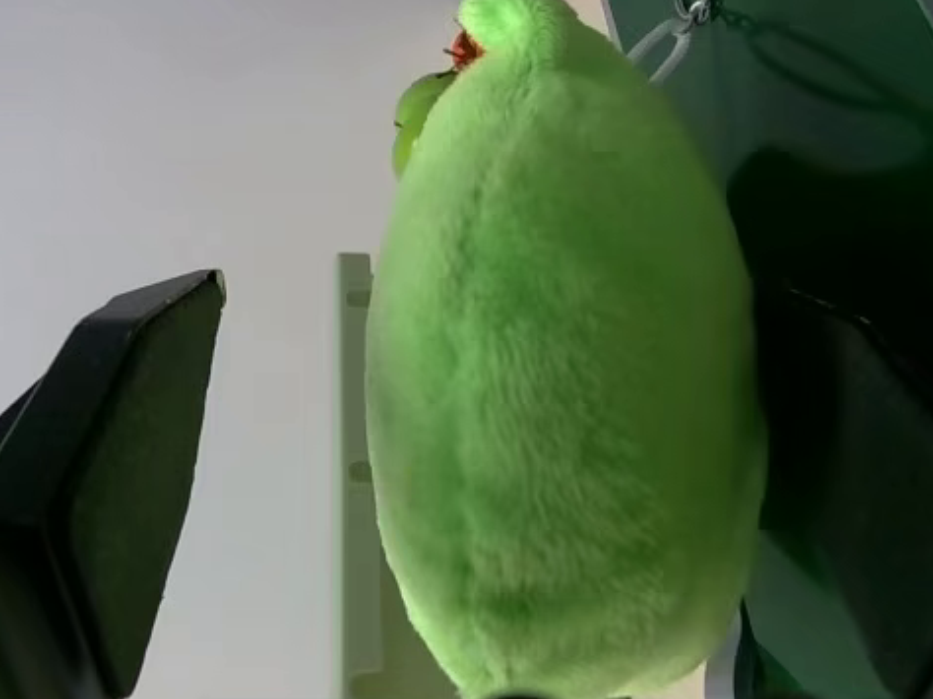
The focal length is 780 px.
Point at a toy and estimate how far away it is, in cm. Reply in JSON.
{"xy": [565, 432], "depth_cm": 7.4}
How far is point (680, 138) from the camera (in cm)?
9.1
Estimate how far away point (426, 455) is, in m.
0.08
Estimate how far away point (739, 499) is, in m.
0.08
